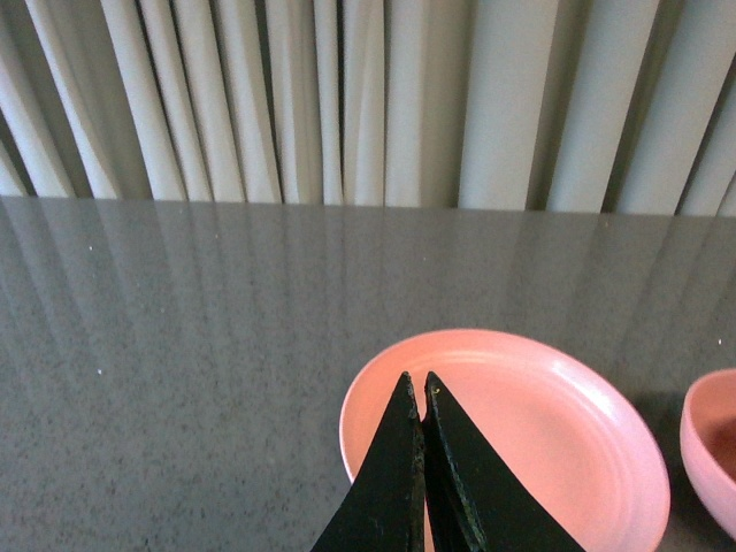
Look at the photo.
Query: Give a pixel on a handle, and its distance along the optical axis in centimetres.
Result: I can't tell, because I don't see any handle.
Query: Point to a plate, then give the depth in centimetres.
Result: (x=553, y=437), 30.8 centimeters
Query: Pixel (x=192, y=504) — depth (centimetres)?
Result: Approx. 26.9 centimeters
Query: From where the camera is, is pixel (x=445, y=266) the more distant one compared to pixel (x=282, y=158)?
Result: No
